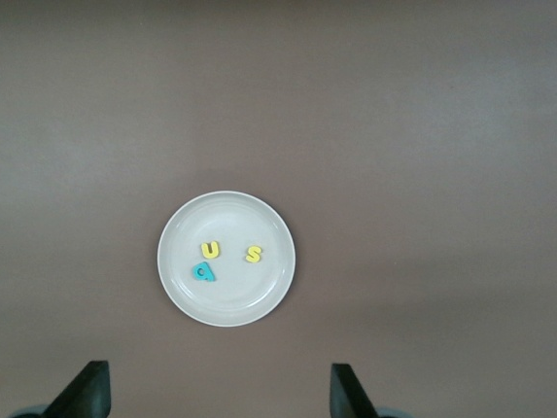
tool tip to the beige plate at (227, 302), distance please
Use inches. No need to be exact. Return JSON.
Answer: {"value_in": 16}
